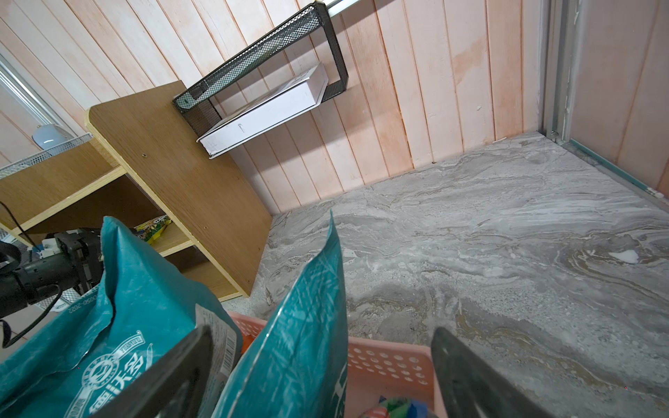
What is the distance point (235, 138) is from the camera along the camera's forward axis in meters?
0.469

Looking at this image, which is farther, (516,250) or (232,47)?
(232,47)

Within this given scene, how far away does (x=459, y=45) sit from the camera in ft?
1.524

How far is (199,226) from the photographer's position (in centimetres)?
43.0

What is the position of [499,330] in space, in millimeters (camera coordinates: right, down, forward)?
(212, 138, 277)

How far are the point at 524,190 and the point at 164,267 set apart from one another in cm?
54.3

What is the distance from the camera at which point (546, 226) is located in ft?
1.122

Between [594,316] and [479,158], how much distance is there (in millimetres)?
345

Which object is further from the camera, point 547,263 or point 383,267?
point 383,267

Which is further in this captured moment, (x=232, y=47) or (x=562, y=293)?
(x=232, y=47)

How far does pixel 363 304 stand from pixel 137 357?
288mm

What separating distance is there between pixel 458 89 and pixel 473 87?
30 millimetres

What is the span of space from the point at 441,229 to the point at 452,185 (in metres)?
0.125

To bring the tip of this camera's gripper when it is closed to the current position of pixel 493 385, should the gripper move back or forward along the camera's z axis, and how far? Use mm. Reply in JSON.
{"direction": "back", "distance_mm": 29}

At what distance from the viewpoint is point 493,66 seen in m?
0.472

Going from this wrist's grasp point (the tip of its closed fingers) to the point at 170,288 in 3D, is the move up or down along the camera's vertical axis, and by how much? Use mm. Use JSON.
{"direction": "down", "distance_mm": 21}

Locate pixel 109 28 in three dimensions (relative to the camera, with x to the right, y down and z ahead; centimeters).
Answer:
(-49.8, -39.2, 55.1)

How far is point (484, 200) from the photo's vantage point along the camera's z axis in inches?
16.72

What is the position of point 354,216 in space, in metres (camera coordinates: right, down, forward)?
(0.078, 0.023, 0.558)

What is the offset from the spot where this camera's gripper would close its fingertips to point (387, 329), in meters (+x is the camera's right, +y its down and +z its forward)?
(0.094, 0.114, 0.239)

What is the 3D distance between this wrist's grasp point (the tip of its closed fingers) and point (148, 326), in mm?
196

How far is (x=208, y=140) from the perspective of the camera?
1.571 ft

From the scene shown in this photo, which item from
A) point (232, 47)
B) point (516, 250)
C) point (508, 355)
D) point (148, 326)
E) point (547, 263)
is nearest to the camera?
point (148, 326)

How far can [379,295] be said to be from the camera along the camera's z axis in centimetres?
37.7

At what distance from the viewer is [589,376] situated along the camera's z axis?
0.222 metres

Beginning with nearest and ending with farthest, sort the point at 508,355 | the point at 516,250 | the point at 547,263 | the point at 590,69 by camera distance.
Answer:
1. the point at 508,355
2. the point at 547,263
3. the point at 516,250
4. the point at 590,69

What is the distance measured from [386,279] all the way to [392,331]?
0.081 metres
